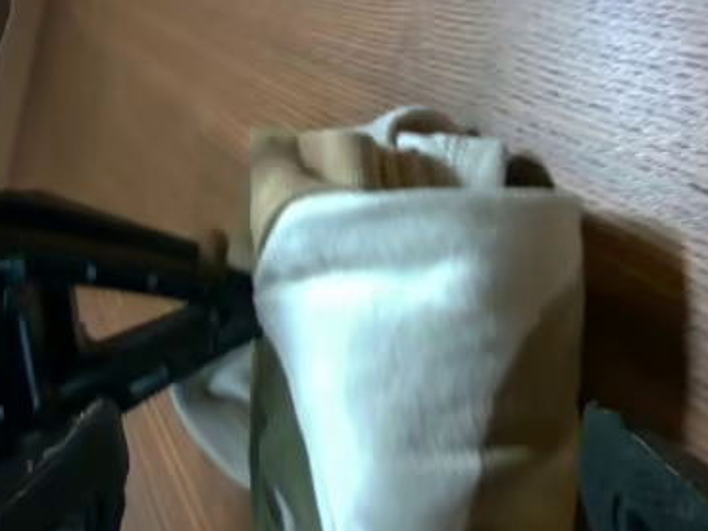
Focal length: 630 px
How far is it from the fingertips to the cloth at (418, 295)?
Around 1.2 inches
